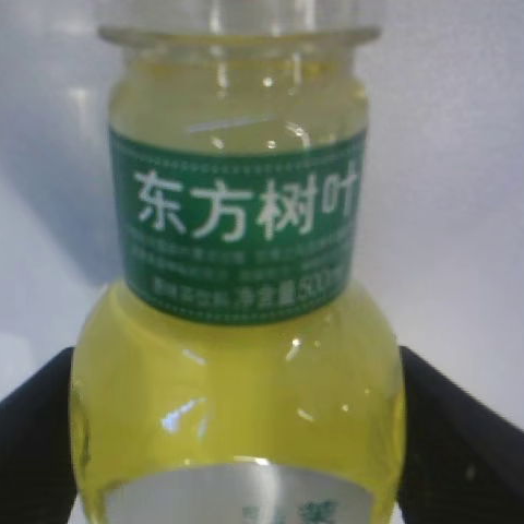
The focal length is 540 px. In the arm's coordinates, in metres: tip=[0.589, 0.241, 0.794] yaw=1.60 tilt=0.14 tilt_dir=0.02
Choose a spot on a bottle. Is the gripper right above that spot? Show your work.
Bottle: at (238, 399)
Where the gripper would land: (234, 322)
Error right in the image ≈ 0.000 m
Error up in the image ≈ 0.026 m (as if seen from straight overhead; perspective puts the point's pixel below the landing spot)
Image right, in the arm's axes = (cos(yaw), sin(yaw)) = (cos(1.60), sin(1.60)) = (-0.029, 1.000)
Image up, in the arm's axes = (-sin(yaw), cos(yaw)) = (-1.000, -0.029)
Move = error right * image right + error up * image up = 0.000 * (-0.029, 1.000) + 0.026 * (-1.000, -0.029) = (-0.026, -0.001) m
New position = tip + move = (0.589, 0.241) + (-0.026, -0.001) = (0.563, 0.240) m
Distance to move = sqrt((-0.026)^2 + (-0.001)^2) = 0.026 m
Lined up (within 0.02 m)? 0.026 >= 0.02, so no
